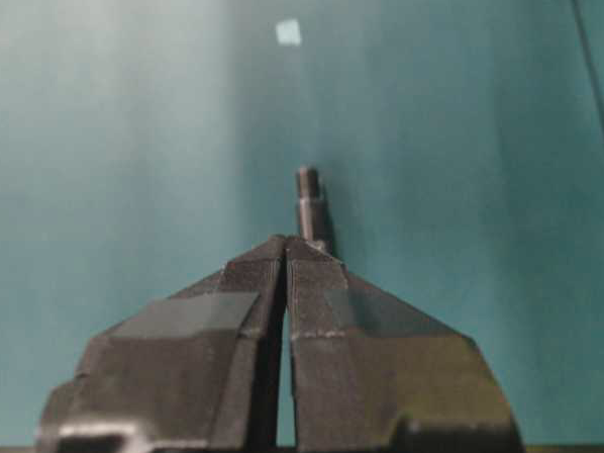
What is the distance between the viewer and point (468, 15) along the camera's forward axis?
1.118 feet

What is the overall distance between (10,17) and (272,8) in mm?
135

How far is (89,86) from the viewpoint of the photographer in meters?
0.33

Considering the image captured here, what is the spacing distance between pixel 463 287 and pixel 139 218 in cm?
16.1

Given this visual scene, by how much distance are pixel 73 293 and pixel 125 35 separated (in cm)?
13.4

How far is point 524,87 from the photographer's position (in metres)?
0.34

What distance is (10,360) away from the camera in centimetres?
30.7

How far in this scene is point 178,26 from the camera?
34.0 centimetres

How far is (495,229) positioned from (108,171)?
0.19 metres

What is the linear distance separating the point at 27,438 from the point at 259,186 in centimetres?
16.0

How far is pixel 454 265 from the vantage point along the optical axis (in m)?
0.32

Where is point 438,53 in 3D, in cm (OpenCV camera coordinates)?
(7.0, -8.8, 33.7)

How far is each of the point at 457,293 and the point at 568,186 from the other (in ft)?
0.26

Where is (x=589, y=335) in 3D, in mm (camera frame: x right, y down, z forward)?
(138, 52, 315)

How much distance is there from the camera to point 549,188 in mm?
330

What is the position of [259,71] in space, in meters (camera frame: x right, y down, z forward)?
(-0.022, -0.080, 0.337)

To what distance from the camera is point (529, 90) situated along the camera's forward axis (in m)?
0.34

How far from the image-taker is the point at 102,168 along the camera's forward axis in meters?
0.33
